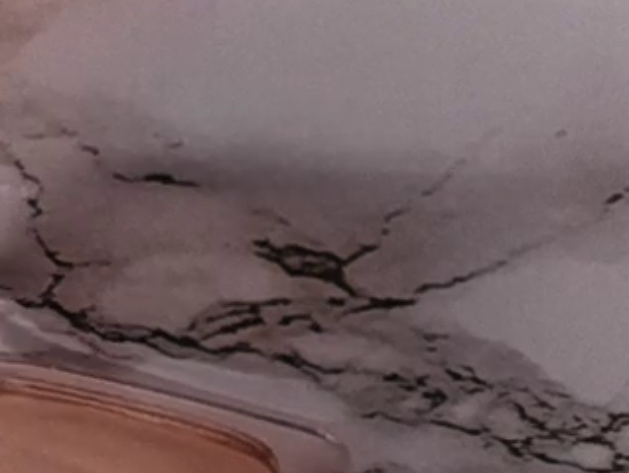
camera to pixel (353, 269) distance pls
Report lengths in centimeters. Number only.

10.1

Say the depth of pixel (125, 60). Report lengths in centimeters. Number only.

10.7

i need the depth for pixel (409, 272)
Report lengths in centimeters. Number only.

10.0

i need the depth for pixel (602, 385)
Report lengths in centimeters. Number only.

9.6

